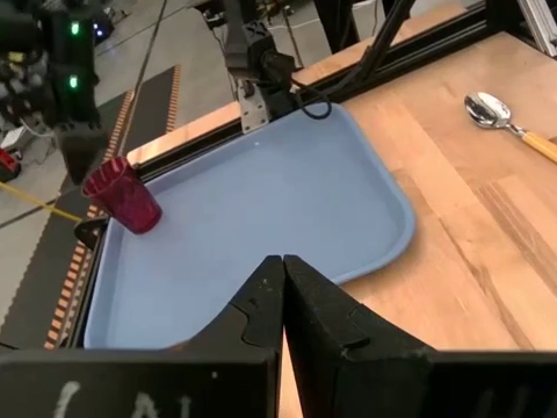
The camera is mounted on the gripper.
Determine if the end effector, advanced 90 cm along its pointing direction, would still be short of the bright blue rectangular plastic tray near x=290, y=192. no
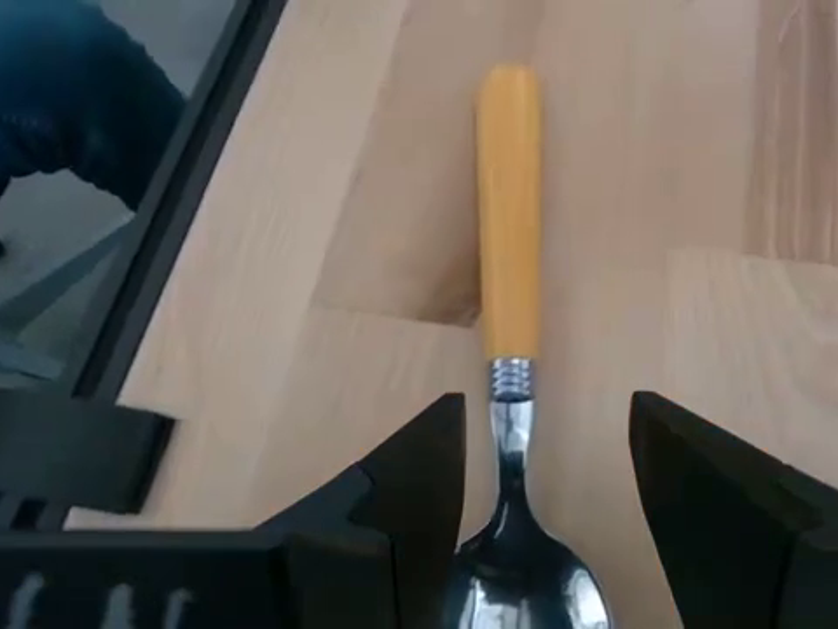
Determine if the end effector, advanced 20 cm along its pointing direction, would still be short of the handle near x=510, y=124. no
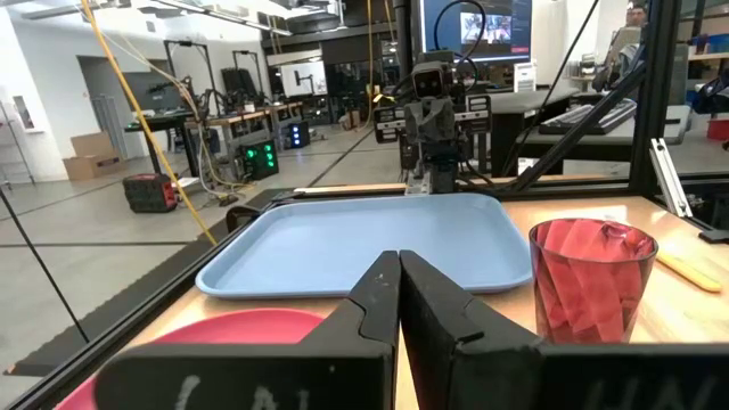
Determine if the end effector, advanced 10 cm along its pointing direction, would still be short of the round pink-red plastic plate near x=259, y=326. yes
